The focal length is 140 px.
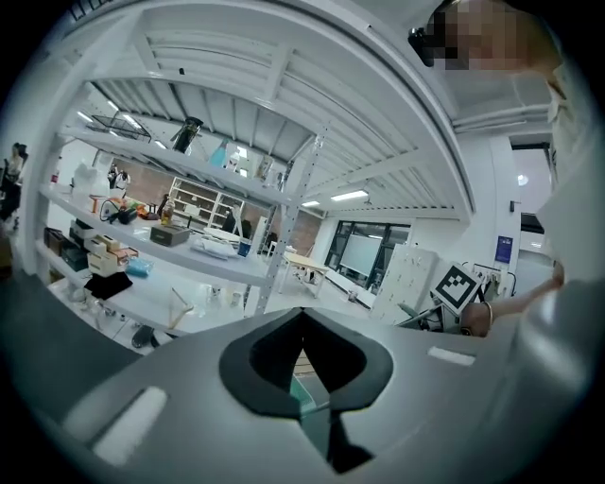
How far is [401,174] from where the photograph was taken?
6.968 ft

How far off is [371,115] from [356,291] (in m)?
4.160

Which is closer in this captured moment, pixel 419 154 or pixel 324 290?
pixel 419 154

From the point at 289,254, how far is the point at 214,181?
275.9cm

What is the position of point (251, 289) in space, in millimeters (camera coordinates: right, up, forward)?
(-964, -976, 2582)

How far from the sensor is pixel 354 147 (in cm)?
199.5

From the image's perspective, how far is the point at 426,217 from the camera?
276.6 centimetres

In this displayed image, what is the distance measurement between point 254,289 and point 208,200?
3.999 metres

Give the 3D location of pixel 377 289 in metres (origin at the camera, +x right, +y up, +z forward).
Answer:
(2.163, -1.454, 3.695)

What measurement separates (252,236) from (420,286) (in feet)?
18.598

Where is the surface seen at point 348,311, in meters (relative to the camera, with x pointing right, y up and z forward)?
(1.084, -1.702, 3.059)

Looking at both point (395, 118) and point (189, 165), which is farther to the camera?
point (395, 118)

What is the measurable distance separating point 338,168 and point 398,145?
4.460ft

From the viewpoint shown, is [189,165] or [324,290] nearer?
[189,165]

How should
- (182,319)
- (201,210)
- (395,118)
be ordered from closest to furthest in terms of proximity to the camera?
1. (182,319)
2. (395,118)
3. (201,210)

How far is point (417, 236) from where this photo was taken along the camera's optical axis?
2893 mm

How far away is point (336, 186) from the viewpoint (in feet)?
11.106

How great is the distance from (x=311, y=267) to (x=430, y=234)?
2.850 metres

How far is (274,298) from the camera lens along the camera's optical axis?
8.507 ft

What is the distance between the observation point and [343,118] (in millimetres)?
1493

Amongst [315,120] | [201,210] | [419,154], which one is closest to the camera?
[419,154]

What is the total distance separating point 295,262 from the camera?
2870 mm

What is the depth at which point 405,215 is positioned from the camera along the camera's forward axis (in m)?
3.279
